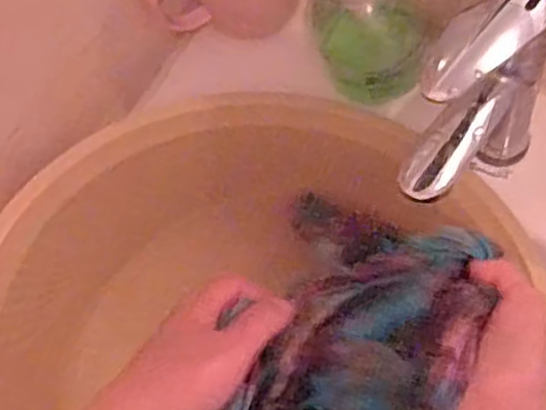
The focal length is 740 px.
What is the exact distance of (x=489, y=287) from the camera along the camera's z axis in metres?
0.382

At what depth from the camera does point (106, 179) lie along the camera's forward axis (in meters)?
0.566

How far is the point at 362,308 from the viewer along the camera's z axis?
38.0 cm

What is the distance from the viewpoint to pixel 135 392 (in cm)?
34.2

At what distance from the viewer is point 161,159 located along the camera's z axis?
58.6cm

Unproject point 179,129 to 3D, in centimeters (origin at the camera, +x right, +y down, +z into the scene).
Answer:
(-6.9, -5.7, 58.2)

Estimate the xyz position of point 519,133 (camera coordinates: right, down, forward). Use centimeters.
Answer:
(19.0, -5.5, 55.0)

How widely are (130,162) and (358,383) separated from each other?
280 millimetres

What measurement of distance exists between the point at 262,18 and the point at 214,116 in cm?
10.9

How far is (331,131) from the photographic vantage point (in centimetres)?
61.2

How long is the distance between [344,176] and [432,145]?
18.2 cm

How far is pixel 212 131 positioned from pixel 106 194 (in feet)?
0.304

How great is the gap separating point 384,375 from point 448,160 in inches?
5.83

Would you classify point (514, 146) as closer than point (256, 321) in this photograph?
No

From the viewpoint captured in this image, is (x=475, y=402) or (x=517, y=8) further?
(x=517, y=8)

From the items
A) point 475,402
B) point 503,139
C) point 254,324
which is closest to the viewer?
point 475,402

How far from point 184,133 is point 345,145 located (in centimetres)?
13.1

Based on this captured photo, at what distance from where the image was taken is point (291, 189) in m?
0.630

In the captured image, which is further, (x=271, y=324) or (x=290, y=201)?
(x=290, y=201)

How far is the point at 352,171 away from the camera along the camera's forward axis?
2.050ft

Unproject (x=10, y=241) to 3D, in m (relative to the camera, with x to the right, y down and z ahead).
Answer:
(-0.167, 0.024, 0.510)

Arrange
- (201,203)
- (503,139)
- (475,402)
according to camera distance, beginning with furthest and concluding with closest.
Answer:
1. (201,203)
2. (503,139)
3. (475,402)

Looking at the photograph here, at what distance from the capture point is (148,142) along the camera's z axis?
574mm
